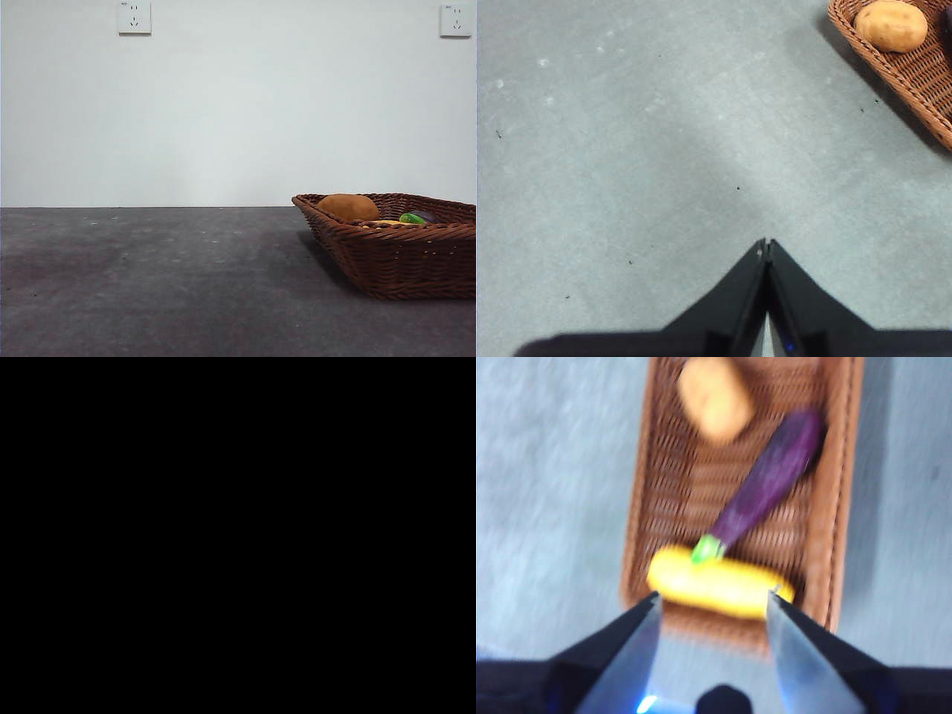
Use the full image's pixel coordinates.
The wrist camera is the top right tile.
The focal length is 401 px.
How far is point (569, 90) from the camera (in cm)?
56.4
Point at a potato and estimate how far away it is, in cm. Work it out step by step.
Pixel: (890, 24)
Opposite edges: (853, 23), (927, 27)
Size in the image = √((927 - 853)² + (27 - 23)²) = 74 px
True size ≈ 9.3 cm
Depth = focal length · true size / size in the image = 401 · 9.3 / 74 = 50.4 cm
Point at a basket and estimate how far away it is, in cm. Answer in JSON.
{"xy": [901, 80], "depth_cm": 47.1}
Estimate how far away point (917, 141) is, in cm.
50.1
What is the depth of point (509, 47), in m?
0.605
